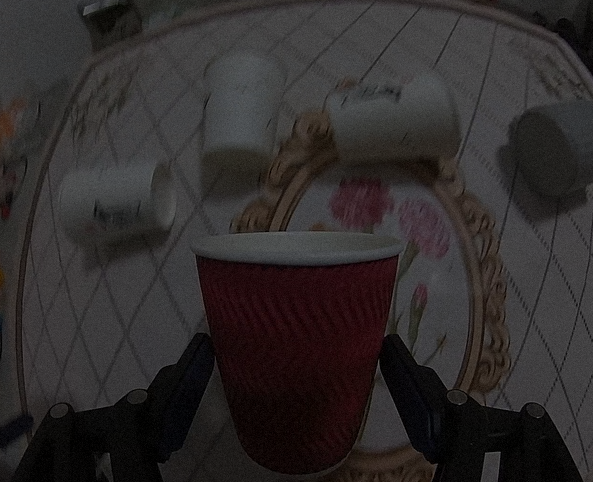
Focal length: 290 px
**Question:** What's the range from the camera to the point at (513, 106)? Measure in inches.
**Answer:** 9.5

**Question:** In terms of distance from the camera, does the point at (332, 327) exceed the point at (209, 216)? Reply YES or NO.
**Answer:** NO

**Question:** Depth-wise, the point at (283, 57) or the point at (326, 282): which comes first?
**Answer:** point at (326, 282)

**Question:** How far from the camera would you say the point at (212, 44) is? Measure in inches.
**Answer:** 12.6

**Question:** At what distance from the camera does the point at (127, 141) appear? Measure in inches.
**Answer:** 11.3

